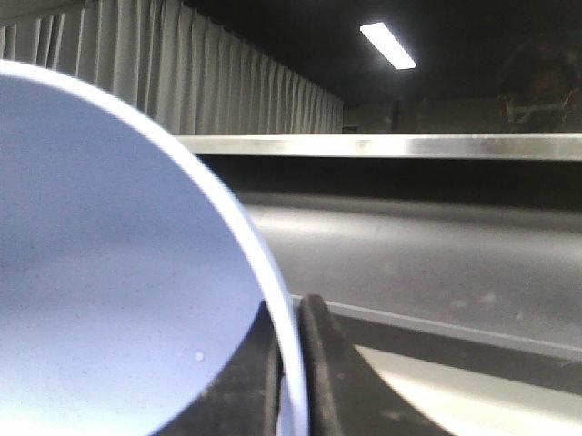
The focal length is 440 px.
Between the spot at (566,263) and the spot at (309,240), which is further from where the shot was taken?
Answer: The spot at (309,240), by depth.
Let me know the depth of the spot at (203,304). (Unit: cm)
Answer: Estimated at 14 centimetres.
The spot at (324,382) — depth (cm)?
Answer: Roughly 8 centimetres from the viewpoint.
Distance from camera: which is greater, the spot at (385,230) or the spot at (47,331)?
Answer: the spot at (385,230)
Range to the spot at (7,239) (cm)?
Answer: Its depth is about 15 centimetres.
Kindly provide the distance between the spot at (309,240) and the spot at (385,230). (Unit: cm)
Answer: Roughly 6 centimetres.
